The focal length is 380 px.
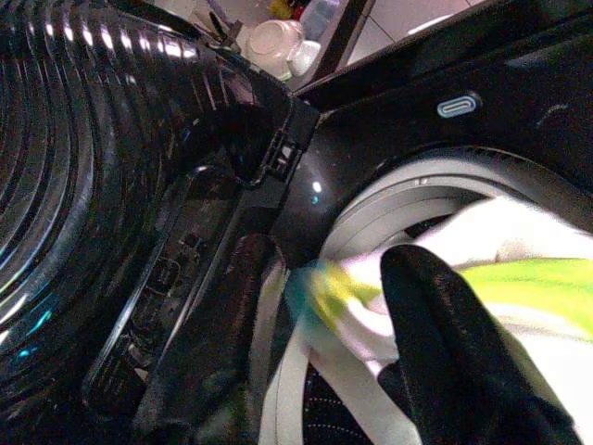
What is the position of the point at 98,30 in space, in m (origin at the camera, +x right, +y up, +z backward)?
(-0.163, 0.155, -0.302)

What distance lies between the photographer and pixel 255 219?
43.3cm

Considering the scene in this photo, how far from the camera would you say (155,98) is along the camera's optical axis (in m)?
0.325

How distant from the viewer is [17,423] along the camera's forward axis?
296 millimetres

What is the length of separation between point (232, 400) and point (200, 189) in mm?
340

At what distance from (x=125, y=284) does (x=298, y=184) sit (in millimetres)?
232

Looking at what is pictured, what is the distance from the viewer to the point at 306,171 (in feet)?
1.561

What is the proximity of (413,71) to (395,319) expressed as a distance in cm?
30.5

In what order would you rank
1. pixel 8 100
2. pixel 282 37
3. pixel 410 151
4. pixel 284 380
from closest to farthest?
1. pixel 8 100
2. pixel 410 151
3. pixel 284 380
4. pixel 282 37

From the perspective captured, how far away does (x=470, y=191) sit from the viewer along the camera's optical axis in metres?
0.396

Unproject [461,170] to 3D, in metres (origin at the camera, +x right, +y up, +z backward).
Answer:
(0.164, 0.052, -0.380)

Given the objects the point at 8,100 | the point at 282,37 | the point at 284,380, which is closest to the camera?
the point at 8,100

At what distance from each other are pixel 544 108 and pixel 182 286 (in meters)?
0.359

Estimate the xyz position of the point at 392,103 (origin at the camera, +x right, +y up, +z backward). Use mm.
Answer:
(91, 117, -371)

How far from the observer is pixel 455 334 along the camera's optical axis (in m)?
0.066

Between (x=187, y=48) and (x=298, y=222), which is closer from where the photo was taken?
(x=187, y=48)

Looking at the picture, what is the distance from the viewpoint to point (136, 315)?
0.356m

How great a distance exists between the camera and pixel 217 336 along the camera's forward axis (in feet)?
0.211

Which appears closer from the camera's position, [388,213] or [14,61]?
[14,61]

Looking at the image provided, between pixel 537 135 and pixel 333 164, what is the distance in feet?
0.725

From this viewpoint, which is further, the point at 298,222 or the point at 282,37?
the point at 282,37

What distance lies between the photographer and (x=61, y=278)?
29.8cm

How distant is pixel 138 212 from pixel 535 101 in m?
0.340
